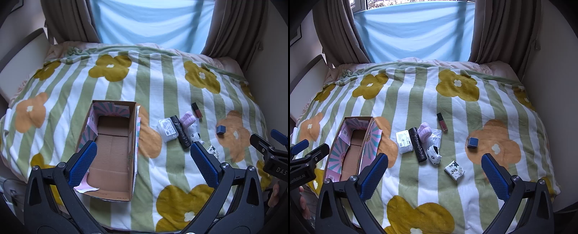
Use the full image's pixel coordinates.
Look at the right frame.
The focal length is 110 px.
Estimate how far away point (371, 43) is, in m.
0.769
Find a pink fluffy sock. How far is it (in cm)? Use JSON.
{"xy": [424, 131], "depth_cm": 41.0}
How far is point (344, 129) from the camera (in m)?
0.386
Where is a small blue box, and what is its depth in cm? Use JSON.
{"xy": [472, 142], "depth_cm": 42.4}
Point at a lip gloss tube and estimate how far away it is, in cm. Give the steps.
Position in the image: (442, 122)
Endpoints: (438, 113), (446, 132)
Size in the image = sqrt((446 - 438)^2 + (132 - 113)^2) = 21 px
Actual size ≈ 9.2 cm
Depth = focal length * actual size / size in the image = 110 * 9.2 / 21 = 48.2 cm
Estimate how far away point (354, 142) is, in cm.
42.0
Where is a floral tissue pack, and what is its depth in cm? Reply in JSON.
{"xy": [455, 170], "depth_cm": 36.5}
